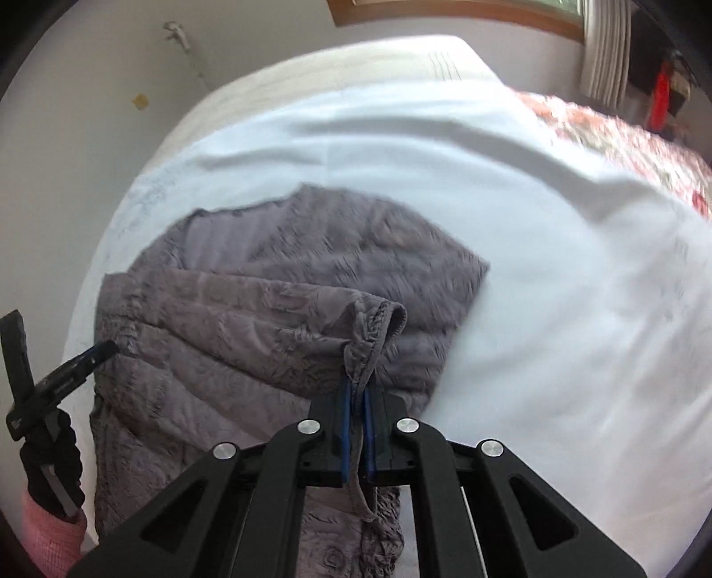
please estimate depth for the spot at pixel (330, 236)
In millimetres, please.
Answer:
219 mm.
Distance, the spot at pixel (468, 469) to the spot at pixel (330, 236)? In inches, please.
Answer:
7.6 in.
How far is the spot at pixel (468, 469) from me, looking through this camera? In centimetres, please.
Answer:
6.5 cm.
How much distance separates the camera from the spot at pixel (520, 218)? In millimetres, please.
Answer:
203 mm.
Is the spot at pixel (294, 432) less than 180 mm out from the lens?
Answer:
Yes.
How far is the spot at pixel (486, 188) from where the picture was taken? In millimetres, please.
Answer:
222 mm.
